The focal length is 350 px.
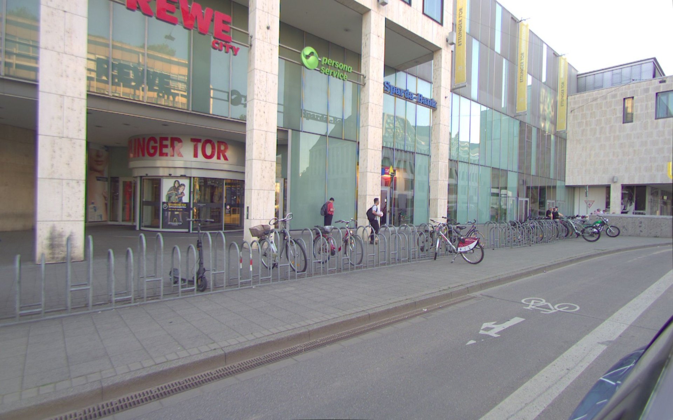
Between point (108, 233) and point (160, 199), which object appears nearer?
point (108, 233)

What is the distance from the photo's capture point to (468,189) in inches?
995

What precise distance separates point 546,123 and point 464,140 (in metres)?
15.6

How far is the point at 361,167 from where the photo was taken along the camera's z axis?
47.0 ft

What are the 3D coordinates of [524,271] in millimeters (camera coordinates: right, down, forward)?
(4323, 1406, 7804)

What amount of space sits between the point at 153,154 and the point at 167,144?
2.57 ft

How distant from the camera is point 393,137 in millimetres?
19970

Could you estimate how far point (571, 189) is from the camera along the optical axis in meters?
41.6

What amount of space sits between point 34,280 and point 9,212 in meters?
11.2

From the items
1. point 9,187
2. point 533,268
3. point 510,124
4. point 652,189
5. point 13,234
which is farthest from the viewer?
point 652,189

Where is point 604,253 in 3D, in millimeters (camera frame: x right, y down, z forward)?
(9189, 1544, 11735)

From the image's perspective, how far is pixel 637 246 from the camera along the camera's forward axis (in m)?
14.0

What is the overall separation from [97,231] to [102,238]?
9.39ft

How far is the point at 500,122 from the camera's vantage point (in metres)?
28.4

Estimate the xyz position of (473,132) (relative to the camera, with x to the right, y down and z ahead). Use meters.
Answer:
(10.37, -5.19, 25.57)

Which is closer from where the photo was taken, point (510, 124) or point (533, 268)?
point (533, 268)

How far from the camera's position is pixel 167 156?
14855mm

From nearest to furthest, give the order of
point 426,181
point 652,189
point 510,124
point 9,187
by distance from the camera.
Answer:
point 9,187 → point 426,181 → point 510,124 → point 652,189

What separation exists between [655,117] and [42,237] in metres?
46.4

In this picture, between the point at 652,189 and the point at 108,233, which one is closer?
the point at 108,233

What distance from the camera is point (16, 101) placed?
10.6 metres

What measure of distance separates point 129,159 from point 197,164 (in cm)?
356

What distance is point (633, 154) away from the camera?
34.7 meters
